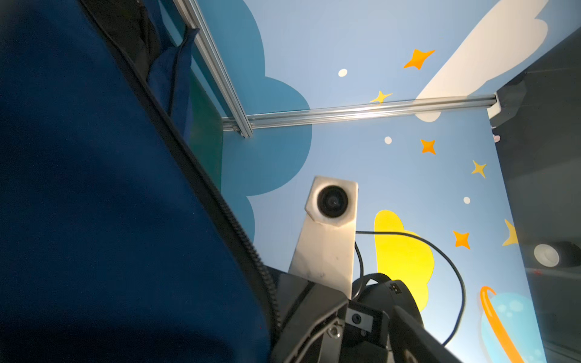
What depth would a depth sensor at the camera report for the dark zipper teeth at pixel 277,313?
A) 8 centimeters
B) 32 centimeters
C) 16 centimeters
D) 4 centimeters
A
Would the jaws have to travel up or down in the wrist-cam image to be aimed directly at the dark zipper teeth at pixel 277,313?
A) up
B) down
A
